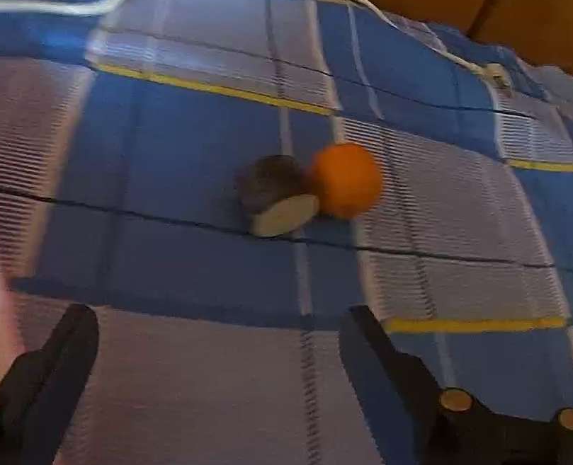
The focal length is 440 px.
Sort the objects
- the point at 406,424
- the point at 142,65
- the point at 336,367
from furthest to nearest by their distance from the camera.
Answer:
the point at 142,65 → the point at 336,367 → the point at 406,424

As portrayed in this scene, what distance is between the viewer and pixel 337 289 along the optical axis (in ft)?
0.73

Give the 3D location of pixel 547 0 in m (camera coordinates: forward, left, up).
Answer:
(0.455, -0.373, 0.298)

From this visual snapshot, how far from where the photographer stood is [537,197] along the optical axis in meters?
0.34

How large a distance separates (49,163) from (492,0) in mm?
542

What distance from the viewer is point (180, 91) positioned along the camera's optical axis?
0.26 meters

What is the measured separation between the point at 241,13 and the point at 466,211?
24.2 centimetres

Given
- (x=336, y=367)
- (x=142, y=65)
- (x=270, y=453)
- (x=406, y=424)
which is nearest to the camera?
(x=406, y=424)

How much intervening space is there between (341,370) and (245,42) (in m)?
0.25

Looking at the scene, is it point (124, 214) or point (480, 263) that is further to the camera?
point (480, 263)

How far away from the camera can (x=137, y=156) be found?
22.3cm

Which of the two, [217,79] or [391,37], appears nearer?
[217,79]

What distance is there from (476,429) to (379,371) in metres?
0.03

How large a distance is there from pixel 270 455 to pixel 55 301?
0.364 ft

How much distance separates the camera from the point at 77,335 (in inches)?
3.66

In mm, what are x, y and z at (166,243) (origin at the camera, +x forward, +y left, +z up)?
(202, 57, -6)

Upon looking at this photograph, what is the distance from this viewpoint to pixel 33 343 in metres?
0.15

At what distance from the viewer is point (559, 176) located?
0.36m

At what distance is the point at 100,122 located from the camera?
22.6cm

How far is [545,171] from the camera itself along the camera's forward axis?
362mm

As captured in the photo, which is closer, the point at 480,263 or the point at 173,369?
the point at 173,369

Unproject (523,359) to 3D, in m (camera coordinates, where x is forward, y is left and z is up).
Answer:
(0.239, -0.152, -0.082)

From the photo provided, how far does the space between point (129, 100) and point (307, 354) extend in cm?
17.8
